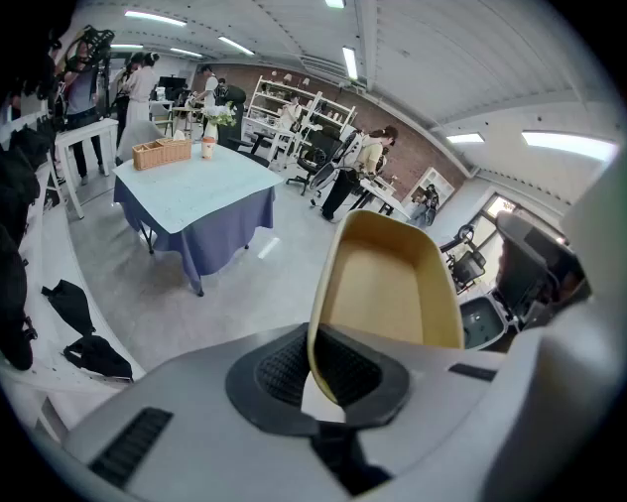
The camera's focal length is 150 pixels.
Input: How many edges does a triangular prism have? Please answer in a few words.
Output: Nine edges
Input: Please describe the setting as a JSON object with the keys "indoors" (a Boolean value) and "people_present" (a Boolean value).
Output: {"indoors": true, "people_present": true}
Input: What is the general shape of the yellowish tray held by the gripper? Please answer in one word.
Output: Rectangular
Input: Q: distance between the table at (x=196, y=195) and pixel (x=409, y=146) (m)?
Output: approx. 4.952 meters
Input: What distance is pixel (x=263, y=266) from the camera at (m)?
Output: approx. 1.201 meters
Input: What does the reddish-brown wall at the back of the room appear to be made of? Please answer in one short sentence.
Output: The wall appears to be made of brick.
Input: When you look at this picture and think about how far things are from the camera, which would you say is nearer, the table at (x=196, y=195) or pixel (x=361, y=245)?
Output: pixel (x=361, y=245)
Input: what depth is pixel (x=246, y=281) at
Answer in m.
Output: approx. 1.049 meters
